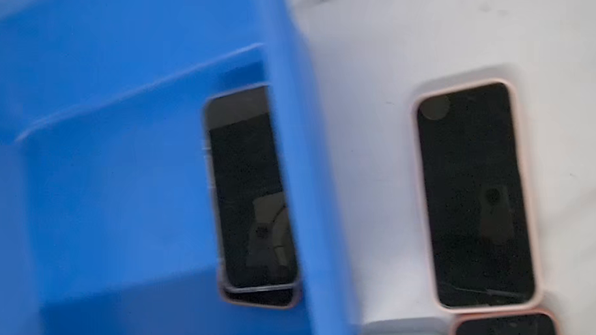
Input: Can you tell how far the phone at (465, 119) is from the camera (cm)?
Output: The phone at (465, 119) is at a depth of 31.2 centimetres.
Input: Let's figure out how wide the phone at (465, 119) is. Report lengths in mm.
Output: The span of the phone at (465, 119) from edge to edge is 68 millimetres.
